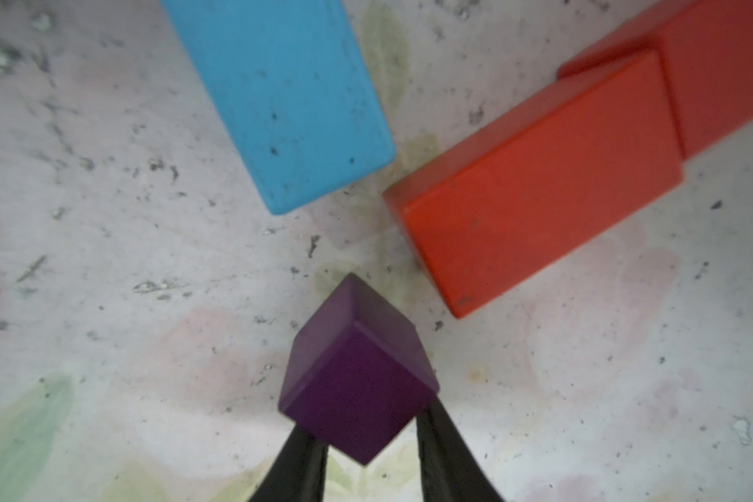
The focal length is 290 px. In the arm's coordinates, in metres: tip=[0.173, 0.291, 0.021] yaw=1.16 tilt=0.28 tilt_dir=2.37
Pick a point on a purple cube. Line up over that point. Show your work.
Purple cube: pixel (354, 369)
Where the gripper would land: (372, 404)
Offset right in the image ≈ -0.007 m
Offset up in the image ≈ 0.026 m
Image right, in the arm's axes = (cos(yaw), sin(yaw)) = (cos(1.16), sin(1.16)) = (0.399, 0.917)
Image up, in the arm's axes = (-sin(yaw), cos(yaw)) = (-0.917, 0.399)
Move = offset right × image right + offset up × image up = -0.007 × (0.399, 0.917) + 0.026 × (-0.917, 0.399) = (-0.027, 0.004) m
New position = tip + move = (0.173, 0.291) + (-0.027, 0.004) = (0.146, 0.295) m
Length of the move = √((-0.027)² + 0.004²) = 0.027 m
Lined up before the move (within 0.02 m)? 0.027 ≥ 0.02, so no
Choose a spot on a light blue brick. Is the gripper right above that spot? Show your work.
Light blue brick: pixel (282, 97)
Where the gripper would land: (372, 404)
Offset right in the image ≈ -0.020 m
Offset up in the image ≈ 0.081 m
Image right, in the arm's axes = (cos(yaw), sin(yaw)) = (cos(1.16), sin(1.16)) = (0.399, 0.917)
Image up, in the arm's axes = (-sin(yaw), cos(yaw)) = (-0.917, 0.399)
Move = offset right × image right + offset up × image up = -0.020 × (0.399, 0.917) + 0.081 × (-0.917, 0.399) = (-0.082, 0.014) m
New position = tip + move = (0.173, 0.291) + (-0.082, 0.014) = (0.091, 0.305) m
Length of the move = √((-0.082)² + 0.014²) = 0.083 m
Lined up (within 0.02 m)? 0.083 ≥ 0.02, so no
